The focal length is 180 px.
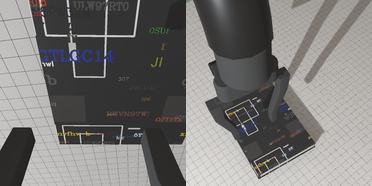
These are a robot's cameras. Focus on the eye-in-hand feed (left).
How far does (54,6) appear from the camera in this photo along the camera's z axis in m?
0.096

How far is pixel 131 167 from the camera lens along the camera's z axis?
8.88 inches

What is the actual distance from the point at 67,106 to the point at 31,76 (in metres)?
0.037

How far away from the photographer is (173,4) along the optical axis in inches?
3.68

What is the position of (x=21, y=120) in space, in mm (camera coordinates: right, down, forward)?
(-68, 26, 176)

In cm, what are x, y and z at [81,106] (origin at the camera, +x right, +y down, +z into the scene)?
(-0.9, 1.1, 14.1)

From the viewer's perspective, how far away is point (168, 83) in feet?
0.410

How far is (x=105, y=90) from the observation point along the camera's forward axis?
0.131 metres

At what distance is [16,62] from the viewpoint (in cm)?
13.6

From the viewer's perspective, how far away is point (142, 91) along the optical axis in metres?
0.130

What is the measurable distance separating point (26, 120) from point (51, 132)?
28mm

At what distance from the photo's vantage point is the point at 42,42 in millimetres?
109

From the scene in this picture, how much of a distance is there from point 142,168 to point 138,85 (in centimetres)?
14.5

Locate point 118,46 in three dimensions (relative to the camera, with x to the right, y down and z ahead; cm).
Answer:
(1.5, -2.8, 10.9)

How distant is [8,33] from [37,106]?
6.7 centimetres

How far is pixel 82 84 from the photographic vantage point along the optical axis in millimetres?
128
